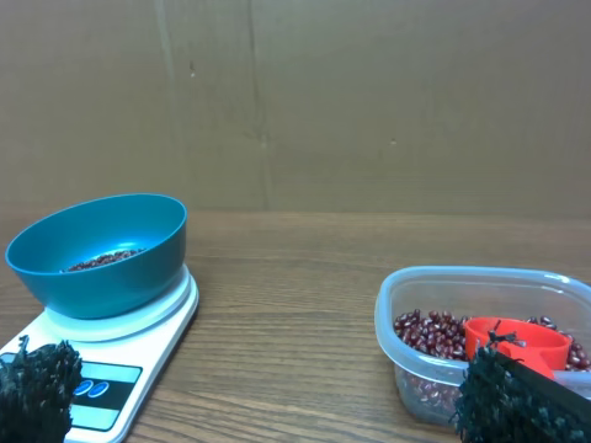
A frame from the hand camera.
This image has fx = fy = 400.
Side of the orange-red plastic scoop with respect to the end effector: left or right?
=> right
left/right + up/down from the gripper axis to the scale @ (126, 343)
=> 13.3 cm left / 17.5 cm down
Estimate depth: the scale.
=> 35.2 cm
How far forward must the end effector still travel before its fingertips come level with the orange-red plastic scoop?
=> 12.0 cm
